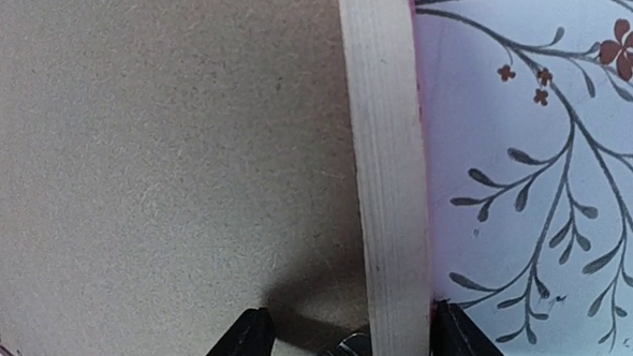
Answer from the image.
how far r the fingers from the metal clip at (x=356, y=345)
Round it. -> 1 centimetre
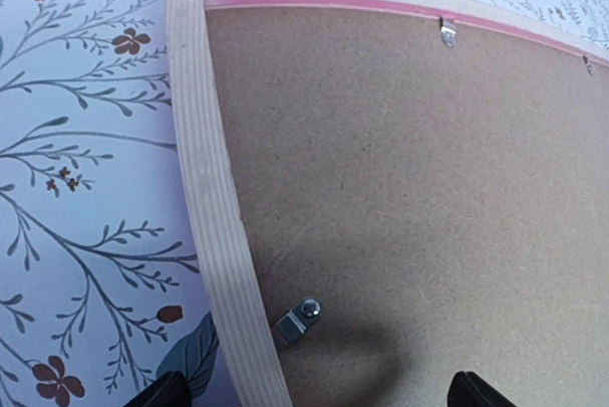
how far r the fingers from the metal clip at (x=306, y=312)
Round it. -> 3 centimetres
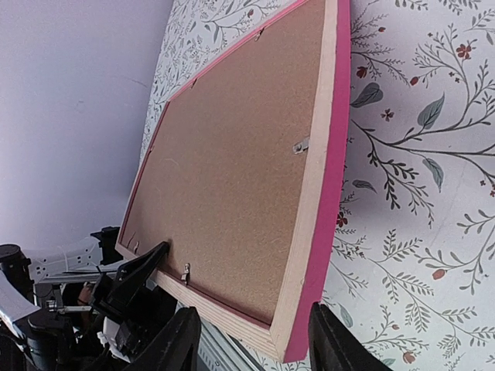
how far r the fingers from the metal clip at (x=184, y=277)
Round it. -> 15 centimetres
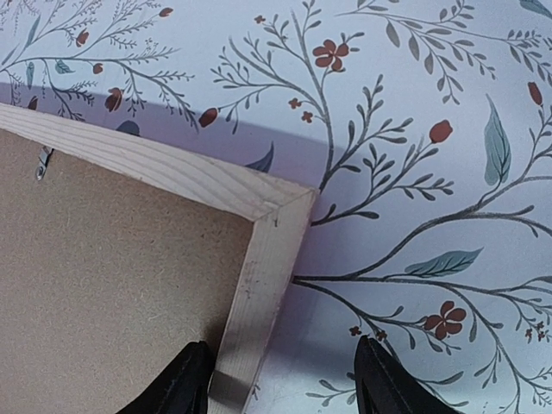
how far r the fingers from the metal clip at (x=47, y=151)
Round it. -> 14 centimetres
